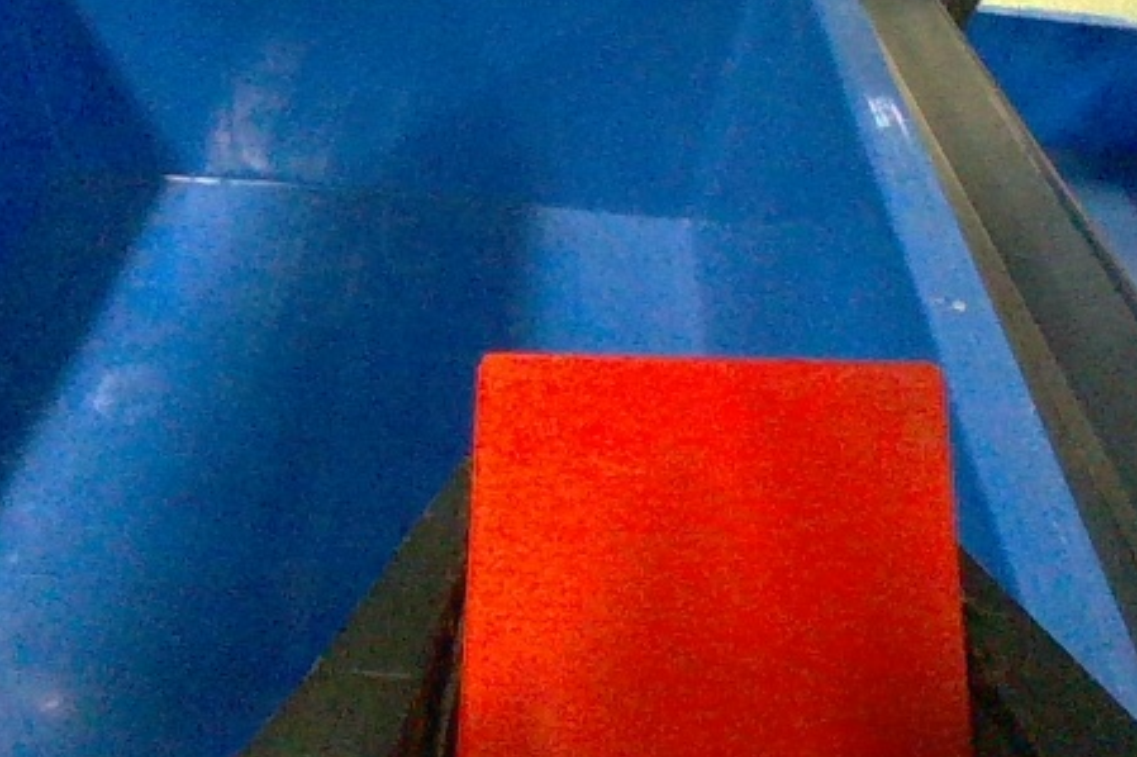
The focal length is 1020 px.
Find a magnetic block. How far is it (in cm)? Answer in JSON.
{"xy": [707, 613], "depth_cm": 7.2}
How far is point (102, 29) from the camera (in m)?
0.45
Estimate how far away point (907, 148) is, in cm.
28.7
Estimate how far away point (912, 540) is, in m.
0.07
